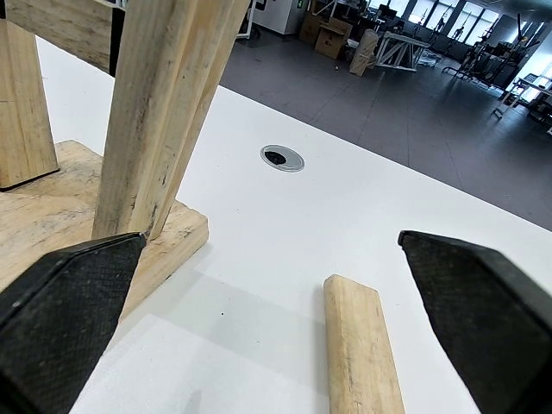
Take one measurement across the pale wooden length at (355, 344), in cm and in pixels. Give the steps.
Real size ≈ 3.8 cm
Endpoints: (326, 346), (389, 343)
Size in the image = sqrt((389 - 326)^2 + (346 - 343)^2) = 63 px
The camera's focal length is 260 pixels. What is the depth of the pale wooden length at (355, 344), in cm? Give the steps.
Depth = focal length * real size / size in the image = 260 * 3.8 / 63 = 15.7 cm
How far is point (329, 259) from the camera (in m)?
0.230
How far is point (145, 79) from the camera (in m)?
0.086
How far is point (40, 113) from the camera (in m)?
0.163
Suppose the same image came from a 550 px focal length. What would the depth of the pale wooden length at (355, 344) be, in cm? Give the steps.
Depth = focal length * real size / size in the image = 550 * 3.8 / 63 = 33.2 cm
